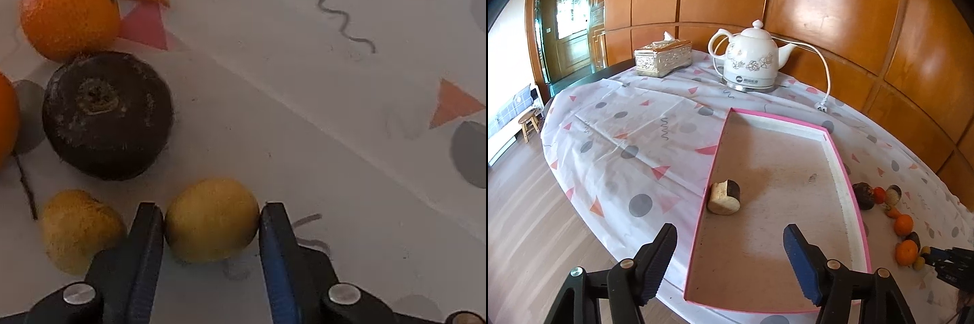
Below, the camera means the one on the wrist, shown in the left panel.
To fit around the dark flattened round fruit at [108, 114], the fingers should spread 4 cm.
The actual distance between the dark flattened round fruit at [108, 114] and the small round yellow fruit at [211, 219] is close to 4 cm.
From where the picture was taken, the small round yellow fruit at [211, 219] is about 11 cm away.
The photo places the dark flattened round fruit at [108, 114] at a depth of 13 cm.
